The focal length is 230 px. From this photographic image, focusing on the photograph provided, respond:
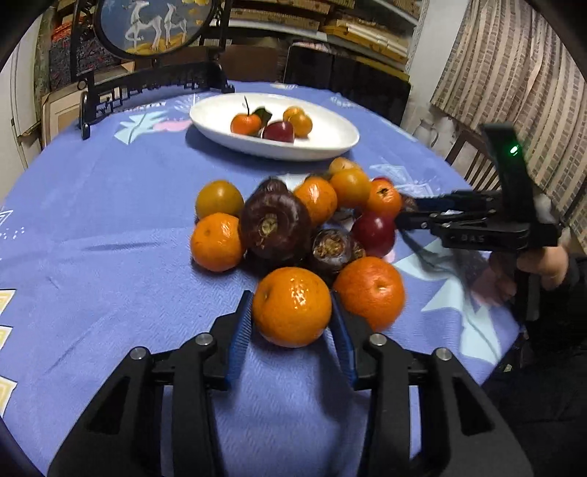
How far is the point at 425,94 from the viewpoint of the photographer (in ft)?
3.968

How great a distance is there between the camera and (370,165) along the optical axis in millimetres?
317

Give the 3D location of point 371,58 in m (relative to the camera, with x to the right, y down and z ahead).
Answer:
(0.575, -1.294, 1.127)

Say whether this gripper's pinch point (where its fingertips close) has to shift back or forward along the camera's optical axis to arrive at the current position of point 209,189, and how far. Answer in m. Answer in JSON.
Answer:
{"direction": "forward", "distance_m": 0.026}

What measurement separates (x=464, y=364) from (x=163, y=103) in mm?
659

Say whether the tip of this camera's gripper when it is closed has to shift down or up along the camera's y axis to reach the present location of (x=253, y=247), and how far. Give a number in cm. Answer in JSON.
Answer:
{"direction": "up", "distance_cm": 3.1}

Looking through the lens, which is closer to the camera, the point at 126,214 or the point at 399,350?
the point at 399,350

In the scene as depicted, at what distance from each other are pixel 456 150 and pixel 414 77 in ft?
3.752

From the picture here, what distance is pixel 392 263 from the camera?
0.602 feet

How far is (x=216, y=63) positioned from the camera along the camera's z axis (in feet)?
1.434

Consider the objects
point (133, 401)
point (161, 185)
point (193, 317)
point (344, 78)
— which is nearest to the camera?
point (133, 401)

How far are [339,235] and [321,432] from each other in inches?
5.18

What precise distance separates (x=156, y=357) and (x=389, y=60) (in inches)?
74.72

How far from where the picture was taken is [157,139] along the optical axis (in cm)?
25.9

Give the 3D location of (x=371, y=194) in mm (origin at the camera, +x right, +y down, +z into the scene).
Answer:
(69, -41, 182)

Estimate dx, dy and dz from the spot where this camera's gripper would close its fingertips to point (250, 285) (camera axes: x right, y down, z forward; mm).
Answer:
(-26, -6, 14)

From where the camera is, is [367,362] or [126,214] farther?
[126,214]

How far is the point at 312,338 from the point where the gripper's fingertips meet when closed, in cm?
3.5

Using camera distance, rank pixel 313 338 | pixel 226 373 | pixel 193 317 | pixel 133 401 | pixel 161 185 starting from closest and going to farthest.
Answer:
1. pixel 133 401
2. pixel 226 373
3. pixel 313 338
4. pixel 193 317
5. pixel 161 185

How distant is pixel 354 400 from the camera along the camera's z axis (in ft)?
0.322

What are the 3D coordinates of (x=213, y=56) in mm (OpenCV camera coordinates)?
(-205, -491, 422)

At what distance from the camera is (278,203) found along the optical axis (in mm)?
128

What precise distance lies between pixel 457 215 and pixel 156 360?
0.232m

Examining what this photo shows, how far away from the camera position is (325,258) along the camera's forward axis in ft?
0.487

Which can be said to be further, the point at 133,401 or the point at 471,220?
the point at 471,220

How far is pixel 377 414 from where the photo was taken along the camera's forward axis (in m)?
0.043

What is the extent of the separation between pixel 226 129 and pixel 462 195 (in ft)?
1.072
